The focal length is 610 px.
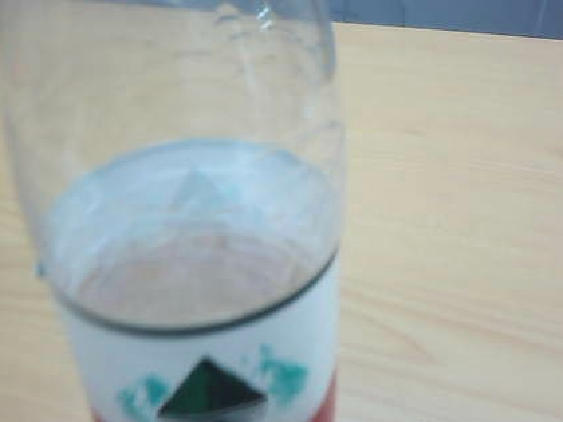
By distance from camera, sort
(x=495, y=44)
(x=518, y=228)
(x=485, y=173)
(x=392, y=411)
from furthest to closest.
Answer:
(x=495, y=44)
(x=485, y=173)
(x=518, y=228)
(x=392, y=411)

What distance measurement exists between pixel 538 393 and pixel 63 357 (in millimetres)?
193

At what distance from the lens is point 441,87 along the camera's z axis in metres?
0.46

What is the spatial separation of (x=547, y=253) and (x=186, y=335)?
252 mm

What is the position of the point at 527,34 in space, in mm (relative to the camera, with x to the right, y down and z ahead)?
(633, -457, 1630)

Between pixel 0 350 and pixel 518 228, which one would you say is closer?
pixel 0 350

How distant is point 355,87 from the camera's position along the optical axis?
18.34 inches

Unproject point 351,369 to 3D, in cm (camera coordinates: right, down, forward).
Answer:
(2.9, 6.5, 25.2)

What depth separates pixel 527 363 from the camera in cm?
25.4

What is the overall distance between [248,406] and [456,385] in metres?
0.15

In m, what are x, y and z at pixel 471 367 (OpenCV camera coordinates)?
(0.076, 0.063, 0.252)

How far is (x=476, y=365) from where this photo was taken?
9.98 inches

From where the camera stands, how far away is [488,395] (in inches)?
9.49

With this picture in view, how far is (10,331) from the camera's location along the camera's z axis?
0.889 feet

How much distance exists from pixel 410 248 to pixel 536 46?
0.963 ft

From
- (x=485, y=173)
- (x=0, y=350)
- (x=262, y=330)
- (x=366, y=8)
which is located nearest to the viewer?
(x=262, y=330)

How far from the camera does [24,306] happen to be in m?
0.28

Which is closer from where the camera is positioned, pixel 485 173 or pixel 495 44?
pixel 485 173

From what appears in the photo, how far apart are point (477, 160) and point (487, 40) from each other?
0.652 ft

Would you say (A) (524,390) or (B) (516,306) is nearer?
(A) (524,390)

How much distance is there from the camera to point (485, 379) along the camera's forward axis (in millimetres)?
247

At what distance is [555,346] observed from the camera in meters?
0.26
